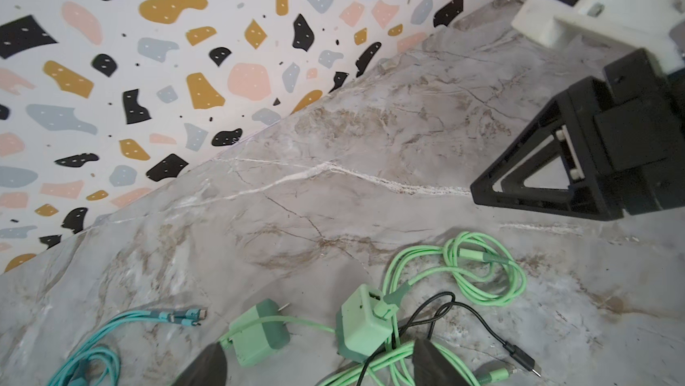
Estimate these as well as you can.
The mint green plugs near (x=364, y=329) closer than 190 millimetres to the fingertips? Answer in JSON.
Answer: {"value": true}
